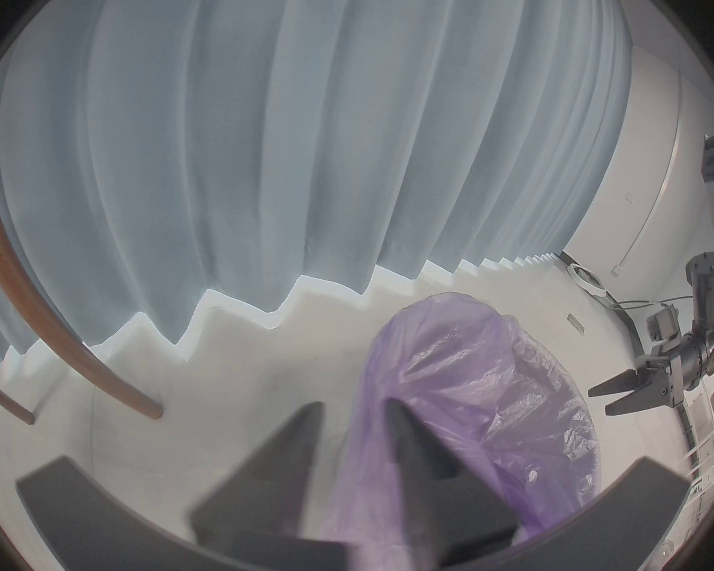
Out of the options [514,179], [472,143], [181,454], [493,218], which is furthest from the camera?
[493,218]

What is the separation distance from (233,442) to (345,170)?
465 millimetres

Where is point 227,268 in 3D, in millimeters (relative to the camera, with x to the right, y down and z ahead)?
(-240, -34, 351)

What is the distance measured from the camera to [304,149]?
0.285m

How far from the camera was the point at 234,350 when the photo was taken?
13.31 inches

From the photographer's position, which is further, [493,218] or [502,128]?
[493,218]

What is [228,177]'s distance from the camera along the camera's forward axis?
0.251 metres

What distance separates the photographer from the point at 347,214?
0.390 m

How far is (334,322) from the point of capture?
0.453 m

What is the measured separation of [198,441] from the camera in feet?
0.681

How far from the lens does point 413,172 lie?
0.411 metres

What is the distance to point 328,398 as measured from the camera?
1.051 feet

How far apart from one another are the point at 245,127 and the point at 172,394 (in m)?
0.410

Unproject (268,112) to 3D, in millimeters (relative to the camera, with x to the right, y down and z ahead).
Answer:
(-101, -205, 194)

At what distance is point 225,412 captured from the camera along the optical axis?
25.5cm

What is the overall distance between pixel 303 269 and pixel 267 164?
0.272 metres

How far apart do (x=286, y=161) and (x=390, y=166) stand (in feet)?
0.554

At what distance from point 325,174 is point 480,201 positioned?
0.437 m

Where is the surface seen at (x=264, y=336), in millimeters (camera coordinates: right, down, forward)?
(-179, 98, 378)

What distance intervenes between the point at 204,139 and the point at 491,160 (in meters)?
0.618

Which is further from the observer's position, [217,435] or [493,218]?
[493,218]

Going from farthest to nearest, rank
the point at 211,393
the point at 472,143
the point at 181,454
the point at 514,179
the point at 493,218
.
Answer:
the point at 493,218
the point at 514,179
the point at 472,143
the point at 211,393
the point at 181,454

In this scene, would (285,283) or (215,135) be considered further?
(285,283)
